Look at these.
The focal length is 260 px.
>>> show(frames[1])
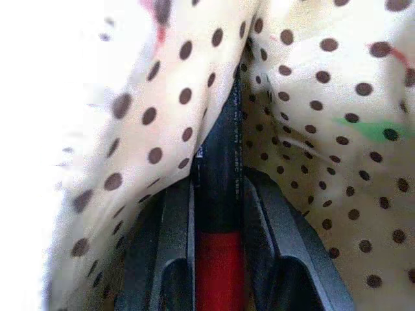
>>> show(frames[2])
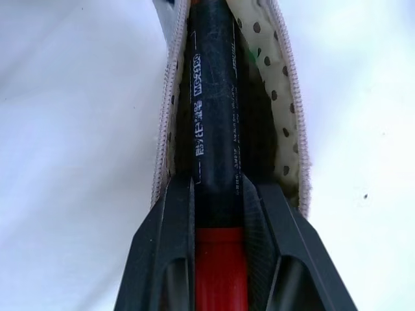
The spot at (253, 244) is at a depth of 7.2 cm.
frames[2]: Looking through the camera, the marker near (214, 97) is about 9.2 cm away.
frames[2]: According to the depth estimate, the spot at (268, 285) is 6.3 cm from the camera.
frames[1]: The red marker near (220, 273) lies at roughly 8.6 cm from the camera.
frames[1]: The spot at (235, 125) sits 8.1 cm from the camera.
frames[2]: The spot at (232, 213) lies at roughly 8.3 cm from the camera.
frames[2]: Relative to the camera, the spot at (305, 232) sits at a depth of 6.3 cm.
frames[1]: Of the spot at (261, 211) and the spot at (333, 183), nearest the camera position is the spot at (261, 211).
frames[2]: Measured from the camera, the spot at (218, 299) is 7.5 cm away.
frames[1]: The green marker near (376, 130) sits 7.3 cm from the camera.
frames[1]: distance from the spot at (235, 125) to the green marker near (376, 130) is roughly 4.1 cm
